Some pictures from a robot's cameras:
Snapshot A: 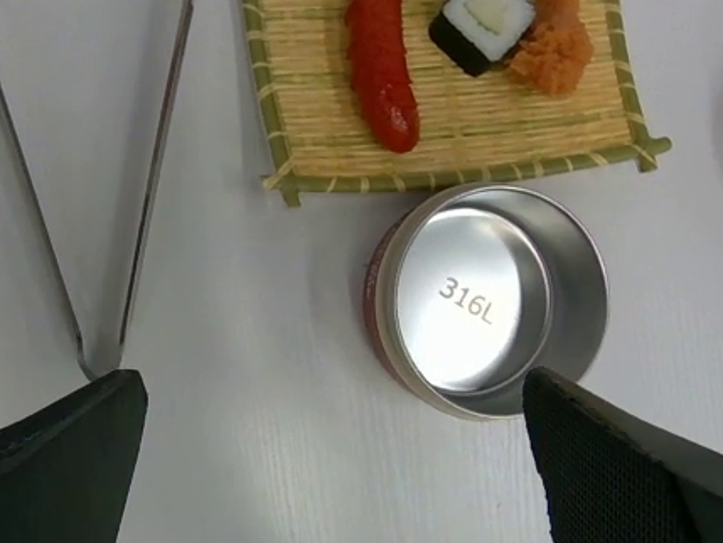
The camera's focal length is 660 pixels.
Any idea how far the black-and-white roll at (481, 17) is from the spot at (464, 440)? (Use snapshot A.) 22 cm
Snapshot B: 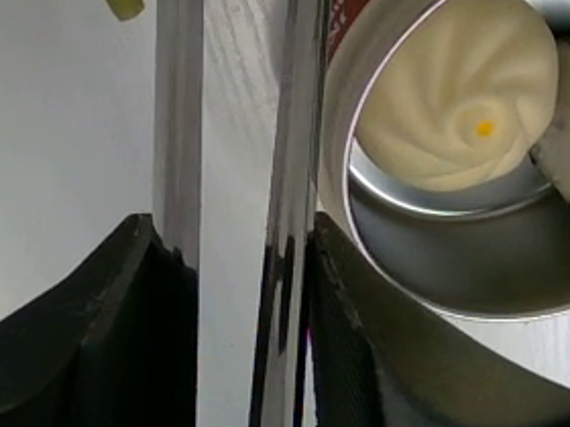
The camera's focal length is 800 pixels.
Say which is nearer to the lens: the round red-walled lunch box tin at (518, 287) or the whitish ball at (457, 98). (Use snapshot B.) the whitish ball
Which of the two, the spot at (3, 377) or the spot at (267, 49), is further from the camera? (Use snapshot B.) the spot at (267, 49)
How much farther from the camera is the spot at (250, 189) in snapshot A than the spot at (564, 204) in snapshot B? 8 cm
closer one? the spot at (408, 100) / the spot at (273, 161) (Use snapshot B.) the spot at (408, 100)
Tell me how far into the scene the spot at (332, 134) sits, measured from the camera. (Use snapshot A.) 34 cm
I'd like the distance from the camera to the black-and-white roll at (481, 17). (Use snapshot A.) 34 cm
